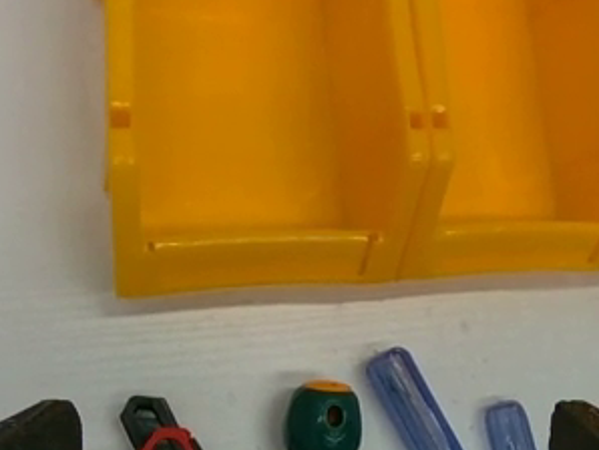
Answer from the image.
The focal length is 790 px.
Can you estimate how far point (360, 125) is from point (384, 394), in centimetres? 12.0 cm
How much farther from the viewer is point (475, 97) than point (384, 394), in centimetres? 6.1 cm
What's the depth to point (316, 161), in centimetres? 37.7 cm
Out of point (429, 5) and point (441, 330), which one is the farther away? Point (441, 330)
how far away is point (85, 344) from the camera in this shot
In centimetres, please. 32.9 cm
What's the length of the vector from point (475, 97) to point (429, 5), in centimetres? 9.6 cm
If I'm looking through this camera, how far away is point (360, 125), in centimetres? 35.1 cm
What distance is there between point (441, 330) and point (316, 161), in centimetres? 10.1 cm
